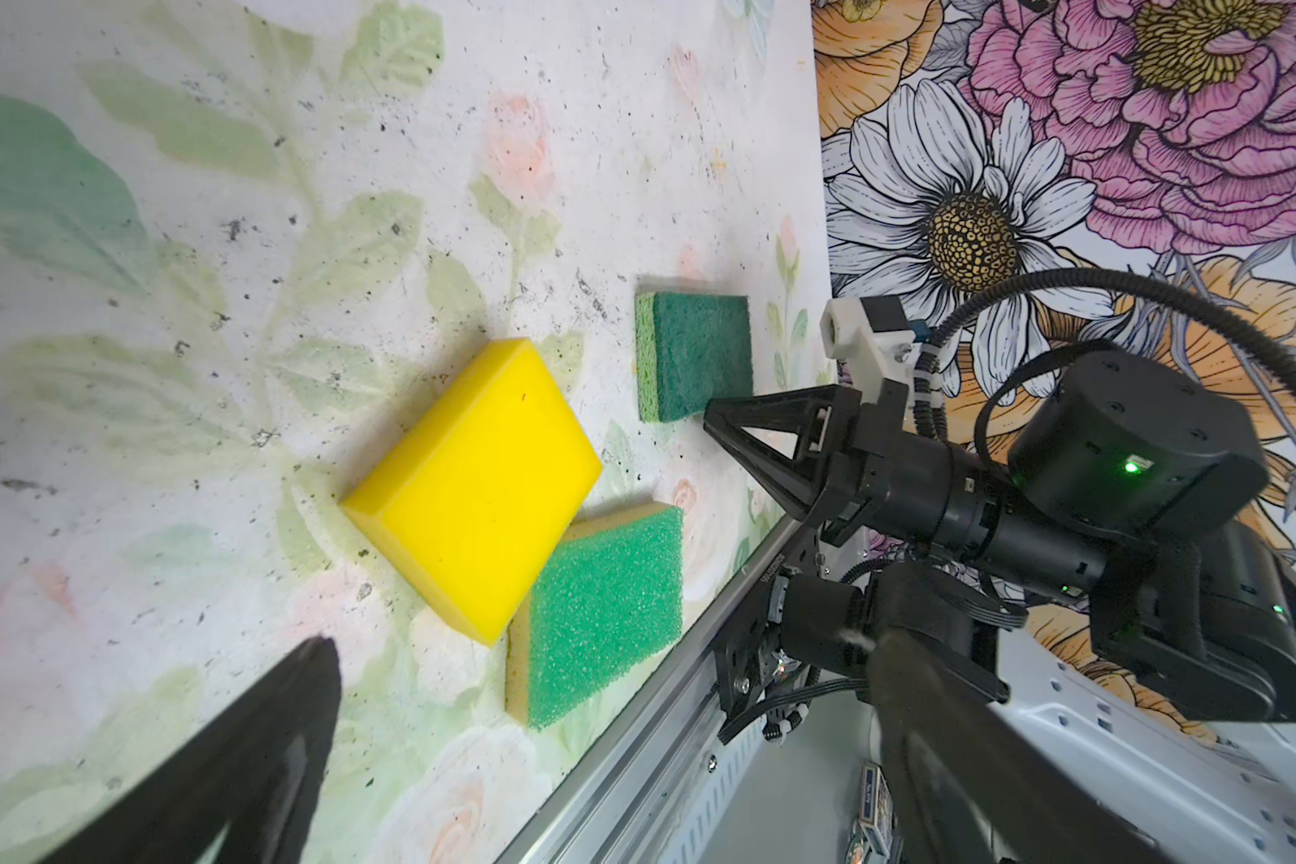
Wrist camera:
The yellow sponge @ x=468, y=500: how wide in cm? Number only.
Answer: 8.4
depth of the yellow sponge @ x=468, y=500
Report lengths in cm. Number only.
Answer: 19.2
